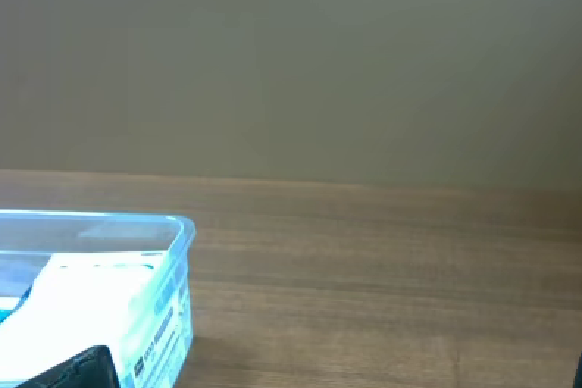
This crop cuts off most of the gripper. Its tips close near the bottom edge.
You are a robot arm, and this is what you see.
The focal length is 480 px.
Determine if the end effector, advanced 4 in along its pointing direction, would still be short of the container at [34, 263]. yes
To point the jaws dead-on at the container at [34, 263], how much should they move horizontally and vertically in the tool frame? left: 22.8 cm / down: 10.8 cm
